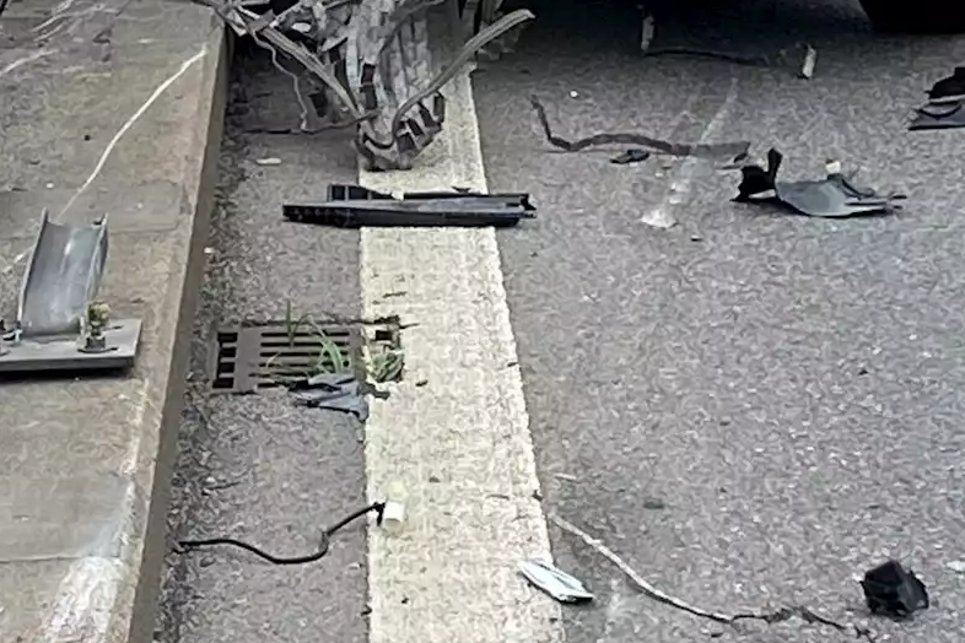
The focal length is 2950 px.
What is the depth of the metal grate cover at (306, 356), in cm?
510.5
